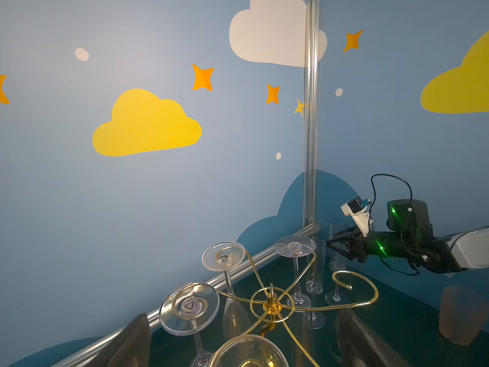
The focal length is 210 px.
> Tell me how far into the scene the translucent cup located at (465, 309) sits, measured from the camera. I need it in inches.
18.9 in
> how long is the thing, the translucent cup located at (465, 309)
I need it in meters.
0.127 m
